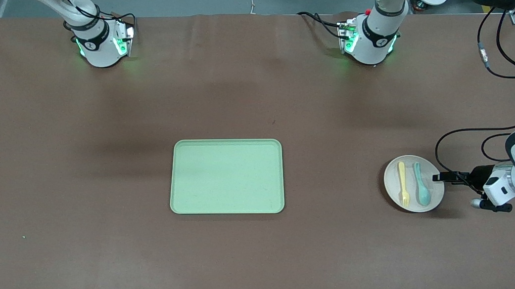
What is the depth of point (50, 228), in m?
1.080
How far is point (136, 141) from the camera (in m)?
1.190
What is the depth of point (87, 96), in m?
1.261
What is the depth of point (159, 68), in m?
1.298
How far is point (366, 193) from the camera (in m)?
1.102
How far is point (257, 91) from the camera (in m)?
1.248
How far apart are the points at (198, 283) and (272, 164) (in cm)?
46.2
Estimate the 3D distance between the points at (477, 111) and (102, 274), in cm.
143.4
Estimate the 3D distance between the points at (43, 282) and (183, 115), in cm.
71.5
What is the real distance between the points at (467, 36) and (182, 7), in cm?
191.4
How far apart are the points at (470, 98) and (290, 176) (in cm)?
76.0
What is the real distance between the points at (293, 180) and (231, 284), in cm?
39.6
